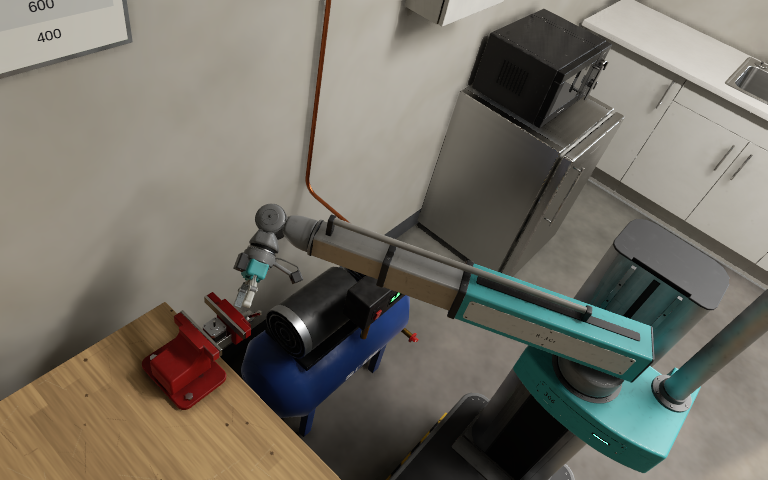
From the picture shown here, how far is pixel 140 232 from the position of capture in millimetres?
1458

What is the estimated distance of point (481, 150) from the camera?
2.525 m

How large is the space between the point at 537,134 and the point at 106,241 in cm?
167.9

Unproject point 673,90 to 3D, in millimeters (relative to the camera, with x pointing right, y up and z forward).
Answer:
(1541, 796, 2999)

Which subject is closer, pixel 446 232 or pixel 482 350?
pixel 482 350

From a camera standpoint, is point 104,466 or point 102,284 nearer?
point 104,466

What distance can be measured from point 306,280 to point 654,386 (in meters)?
1.497

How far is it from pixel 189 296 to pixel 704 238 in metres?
2.953

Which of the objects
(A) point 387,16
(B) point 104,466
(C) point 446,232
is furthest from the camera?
(C) point 446,232

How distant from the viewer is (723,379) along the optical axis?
2.737 m

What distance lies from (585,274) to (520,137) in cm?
106.2

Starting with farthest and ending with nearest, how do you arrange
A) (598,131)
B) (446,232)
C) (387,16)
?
(446,232)
(598,131)
(387,16)

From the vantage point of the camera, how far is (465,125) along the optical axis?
2.518 metres

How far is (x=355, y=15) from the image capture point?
5.256ft

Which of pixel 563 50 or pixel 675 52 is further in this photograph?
pixel 675 52

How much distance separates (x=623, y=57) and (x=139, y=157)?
8.896 ft

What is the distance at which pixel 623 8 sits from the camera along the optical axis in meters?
3.321

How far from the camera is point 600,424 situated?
3.869ft

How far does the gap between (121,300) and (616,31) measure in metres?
2.818

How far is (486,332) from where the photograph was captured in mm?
2657

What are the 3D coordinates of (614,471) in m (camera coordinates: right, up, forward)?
(0.941, -0.945, 2.300)

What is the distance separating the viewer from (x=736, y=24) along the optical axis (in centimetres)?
316.9

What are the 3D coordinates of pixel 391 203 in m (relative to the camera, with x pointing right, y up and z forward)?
(0.035, 0.170, 2.629)
